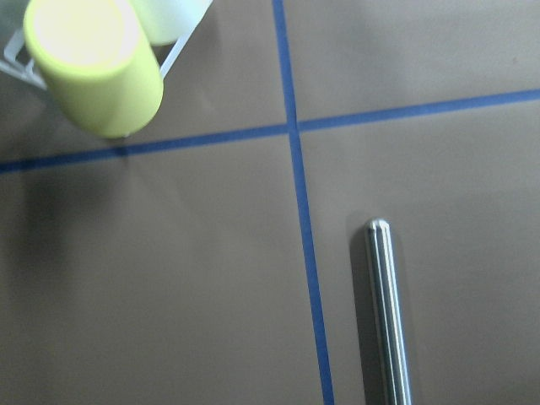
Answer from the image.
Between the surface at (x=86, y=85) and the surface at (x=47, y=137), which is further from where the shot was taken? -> surface at (x=47, y=137)
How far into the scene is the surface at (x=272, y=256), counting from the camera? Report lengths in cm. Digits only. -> 35.8
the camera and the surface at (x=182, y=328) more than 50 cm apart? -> nope
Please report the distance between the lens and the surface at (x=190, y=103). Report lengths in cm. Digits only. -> 35.8
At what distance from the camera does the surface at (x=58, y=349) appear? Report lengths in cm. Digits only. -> 36.2
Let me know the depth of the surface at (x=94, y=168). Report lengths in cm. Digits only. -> 36.0
